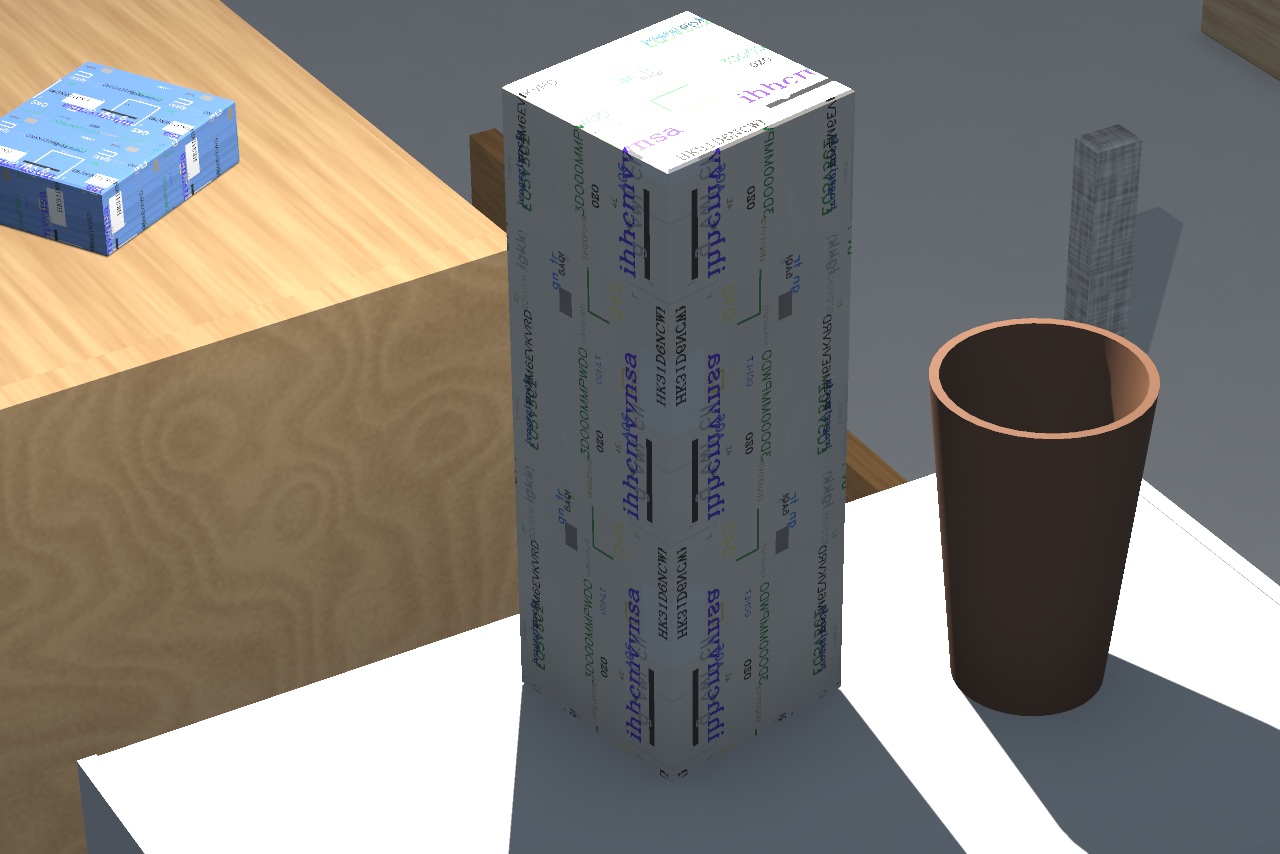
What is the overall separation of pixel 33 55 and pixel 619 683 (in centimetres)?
62.6

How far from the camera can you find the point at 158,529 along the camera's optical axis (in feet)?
4.663

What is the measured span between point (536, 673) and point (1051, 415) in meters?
0.177

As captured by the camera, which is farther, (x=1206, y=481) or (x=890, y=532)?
(x=1206, y=481)

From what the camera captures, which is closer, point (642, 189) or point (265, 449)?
point (642, 189)

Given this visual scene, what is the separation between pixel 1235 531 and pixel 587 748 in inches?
98.82

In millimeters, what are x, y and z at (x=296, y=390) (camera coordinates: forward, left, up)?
(1427, 135, 14)

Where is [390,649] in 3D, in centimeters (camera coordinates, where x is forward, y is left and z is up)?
(151.7, 10.4, -9.3)

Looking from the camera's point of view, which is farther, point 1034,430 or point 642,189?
point 1034,430

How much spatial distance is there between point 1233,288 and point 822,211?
2.968 m

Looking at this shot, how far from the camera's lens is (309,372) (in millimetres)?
1426

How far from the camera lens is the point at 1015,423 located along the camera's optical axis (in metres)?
1.117

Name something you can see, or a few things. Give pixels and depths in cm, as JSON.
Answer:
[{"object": "box", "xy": [679, 385], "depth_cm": 101.4}]

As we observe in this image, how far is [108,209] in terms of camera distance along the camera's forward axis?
1443mm

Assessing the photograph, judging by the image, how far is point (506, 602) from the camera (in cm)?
154.1

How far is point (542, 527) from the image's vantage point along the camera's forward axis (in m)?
1.088

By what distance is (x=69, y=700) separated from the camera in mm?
1436

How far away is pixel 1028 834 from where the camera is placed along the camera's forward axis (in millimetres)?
1066
